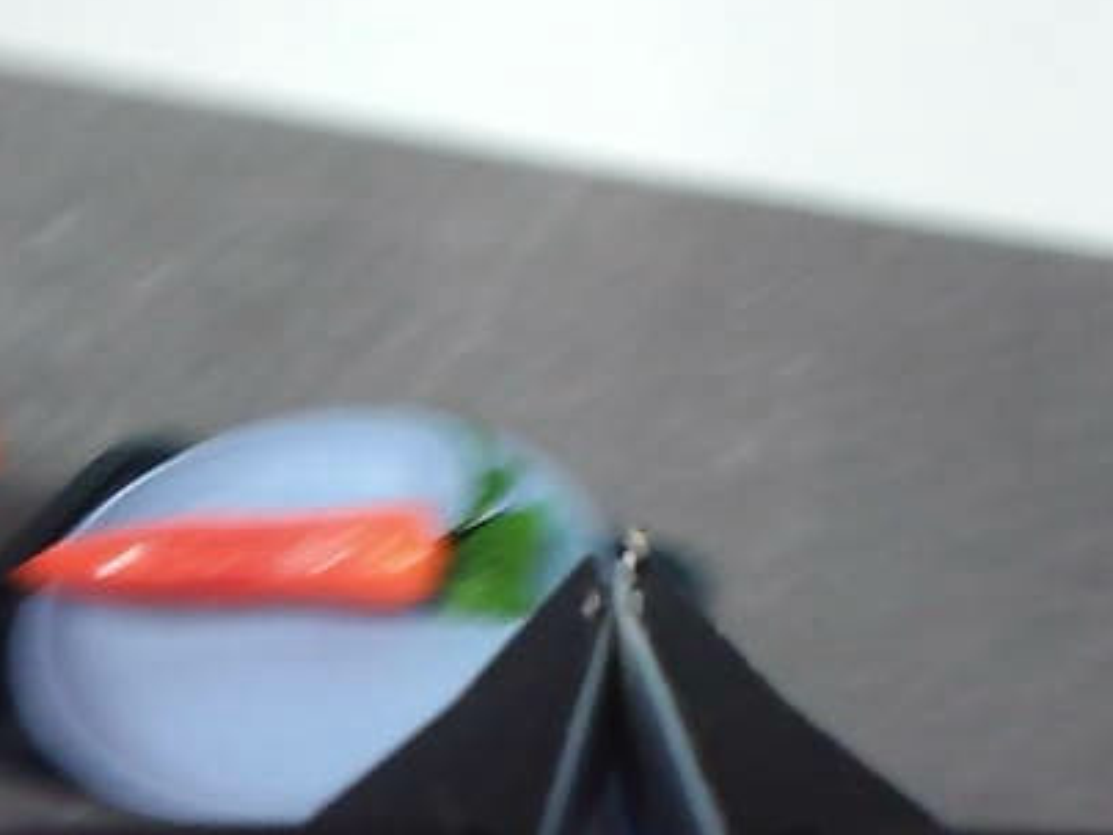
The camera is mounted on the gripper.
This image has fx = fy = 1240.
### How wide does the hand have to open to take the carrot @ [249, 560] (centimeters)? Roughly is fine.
Probably around 3 centimeters.

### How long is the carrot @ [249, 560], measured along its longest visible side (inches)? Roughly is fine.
Somewhere around 6 inches.

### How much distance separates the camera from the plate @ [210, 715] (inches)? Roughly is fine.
Estimated at 17 inches.

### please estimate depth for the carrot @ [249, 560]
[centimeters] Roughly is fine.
Approximately 43 centimeters.

